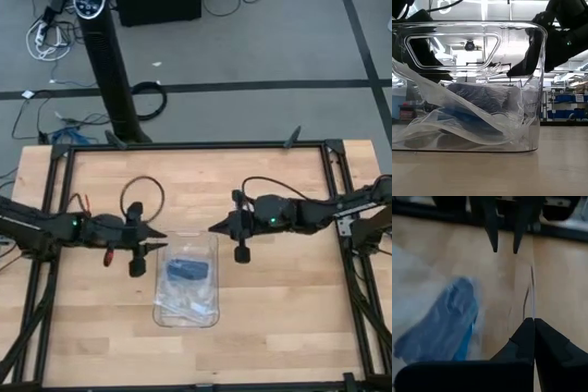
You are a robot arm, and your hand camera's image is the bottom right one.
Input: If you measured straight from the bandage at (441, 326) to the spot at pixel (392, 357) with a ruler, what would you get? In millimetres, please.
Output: approximately 100 millimetres
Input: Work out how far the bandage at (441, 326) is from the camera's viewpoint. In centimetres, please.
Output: approximately 19.0 centimetres
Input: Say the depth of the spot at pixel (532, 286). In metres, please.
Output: approximately 0.355 metres
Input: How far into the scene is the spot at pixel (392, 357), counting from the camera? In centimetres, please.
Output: approximately 24.0 centimetres
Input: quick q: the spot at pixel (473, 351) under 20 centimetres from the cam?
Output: no
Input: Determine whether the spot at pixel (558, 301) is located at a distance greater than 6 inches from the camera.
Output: yes
